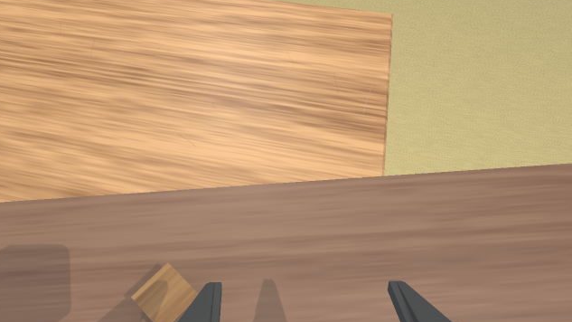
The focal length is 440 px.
(1) Which way is the block from the fingertips, left or right, and how far?
A: 58 millimeters to the right
B: 58 millimeters to the left
Solution: B
(2) Which way is the spot at column 8, row 285 from the fingertips, left or right, and how far?
A: 149 millimeters to the right
B: 149 millimeters to the left
Solution: B
(3) Which way is the spot at column 94, row 243 from the fingertips, left or right, and how far?
A: 106 millimeters to the right
B: 106 millimeters to the left
Solution: B
(4) Which way is the spot at column 343, row 306 from the fingertips, left or right, and how far?
A: 32 millimeters to the left
B: 32 millimeters to the right
Solution: B
(5) Need depth of the spot at column 343, row 306 from the camera.
A: 92 millimeters
B: 228 millimeters
C: 145 millimeters
D: 357 millimeters
Solution: B
(6) tcp to the block along the approach axis, how far
A: 8 millimeters
B: 27 millimeters
C: 50 millimeters
D: 14 millimeters
Solution: C
(7) Determine the axial distance between the fingertips and the spot at column 8, row 285.
A: 19 millimeters
B: 9 millimeters
C: 38 millimeters
D: 76 millimeters
Solution: D
